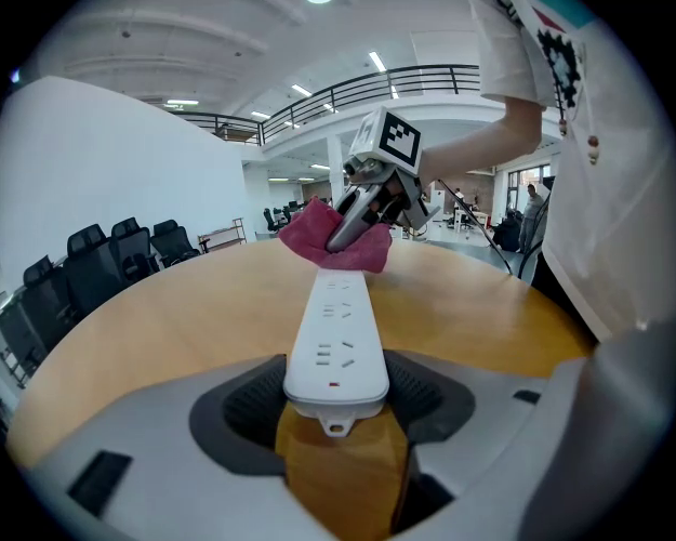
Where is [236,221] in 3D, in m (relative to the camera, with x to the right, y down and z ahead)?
(-1.762, -0.864, 2.507)

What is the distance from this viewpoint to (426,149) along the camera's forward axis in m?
0.179

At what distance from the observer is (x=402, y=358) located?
3.12 inches

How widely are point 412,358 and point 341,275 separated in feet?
0.444

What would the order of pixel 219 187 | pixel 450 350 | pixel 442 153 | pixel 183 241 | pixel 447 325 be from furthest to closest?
pixel 219 187, pixel 183 241, pixel 442 153, pixel 447 325, pixel 450 350

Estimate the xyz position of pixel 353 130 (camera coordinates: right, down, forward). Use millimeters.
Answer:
(368, -3263, 3127)

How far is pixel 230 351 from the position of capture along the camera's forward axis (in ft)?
0.425

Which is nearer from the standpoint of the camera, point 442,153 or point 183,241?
point 442,153

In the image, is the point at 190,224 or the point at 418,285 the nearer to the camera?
the point at 418,285

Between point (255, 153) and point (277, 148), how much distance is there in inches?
26.77

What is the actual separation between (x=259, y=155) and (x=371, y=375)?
5.800 m

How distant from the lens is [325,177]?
17.250 ft

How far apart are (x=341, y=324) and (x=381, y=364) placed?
0.037m

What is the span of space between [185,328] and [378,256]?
26.3cm

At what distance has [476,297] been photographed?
0.175 metres

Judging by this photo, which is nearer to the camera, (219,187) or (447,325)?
(447,325)

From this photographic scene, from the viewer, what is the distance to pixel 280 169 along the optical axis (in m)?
4.880

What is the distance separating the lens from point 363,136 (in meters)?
0.183

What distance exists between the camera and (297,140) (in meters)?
3.624

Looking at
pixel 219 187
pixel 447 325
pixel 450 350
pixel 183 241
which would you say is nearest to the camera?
pixel 450 350

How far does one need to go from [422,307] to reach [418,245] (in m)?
0.271

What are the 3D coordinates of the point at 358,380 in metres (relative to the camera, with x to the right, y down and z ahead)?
(0.010, 0.054, 0.071)

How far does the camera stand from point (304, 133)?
3476 mm
